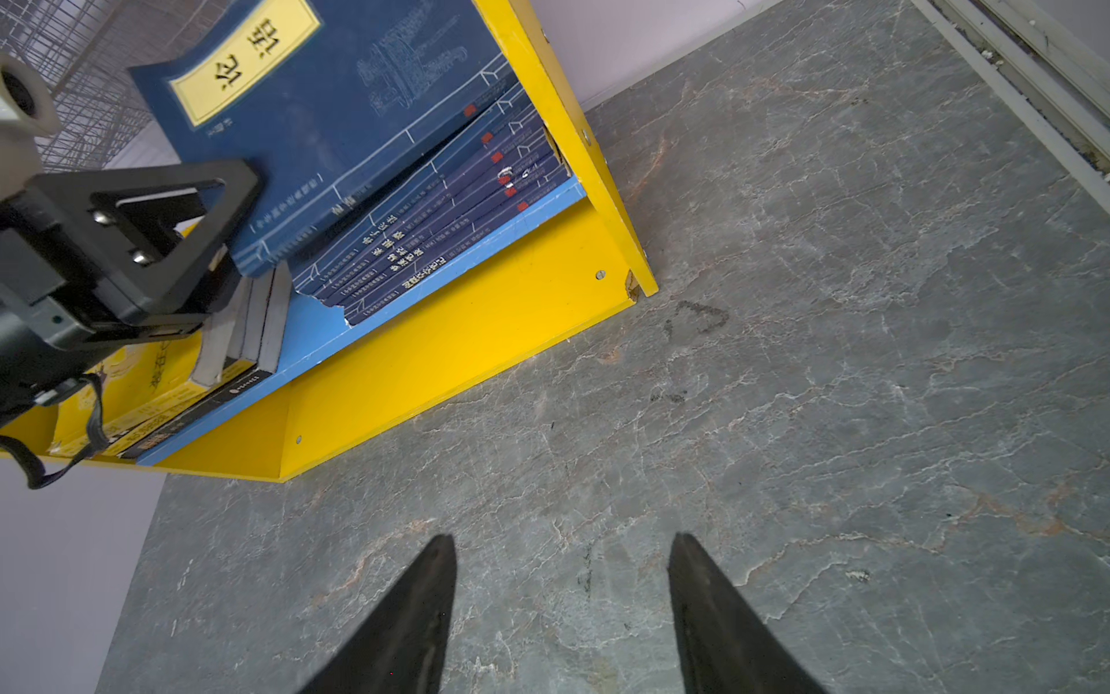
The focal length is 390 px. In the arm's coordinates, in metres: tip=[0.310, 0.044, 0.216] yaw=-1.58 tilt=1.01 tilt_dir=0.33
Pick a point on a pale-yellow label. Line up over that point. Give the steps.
Pale-yellow label: pixel (252, 39)
Spot straight below the gripper: (702, 551)
Gap right in the picture ~ -0.151 m
Gap up in the picture ~ 0.223 m
Picture right, in the arm's axes = (cos(yaw), sin(yaw)) = (cos(-1.58), sin(-1.58)) = (-0.009, -1.000)
Picture up, in the arm's axes = (-sin(yaw), cos(yaw)) = (1.000, -0.009)
Move = gap right * picture right + gap up * picture up = -0.151 * (-0.009, -1.000) + 0.223 * (1.000, -0.009) = (0.224, 0.149) m
New position = tip + move = (0.310, 0.044) + (0.224, 0.149) = (0.534, 0.193) m
Length of the move = sqrt(0.224**2 + 0.149**2) = 0.269 m
Lined up already (within 0.02 m)? 0.269 >= 0.02, so no
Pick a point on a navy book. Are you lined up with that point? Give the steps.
Navy book: pixel (325, 90)
Spot straight below the gripper: (702, 551)
Gap right in the picture ~ -0.120 m
Gap up in the picture ~ 0.199 m
Picture right, in the arm's axes = (cos(yaw), sin(yaw)) = (cos(-1.58), sin(-1.58)) = (-0.009, -1.000)
Picture up, in the arm's axes = (-sin(yaw), cos(yaw)) = (1.000, -0.009)
Move = gap right * picture right + gap up * picture up = -0.120 * (-0.009, -1.000) + 0.199 * (1.000, -0.009) = (0.200, 0.118) m
New position = tip + move = (0.310, 0.044) + (0.200, 0.118) = (0.510, 0.162) m
Length of the move = sqrt(0.200**2 + 0.118**2) = 0.232 m
Lined up (within 0.02 m)? 0.232 >= 0.02, so no
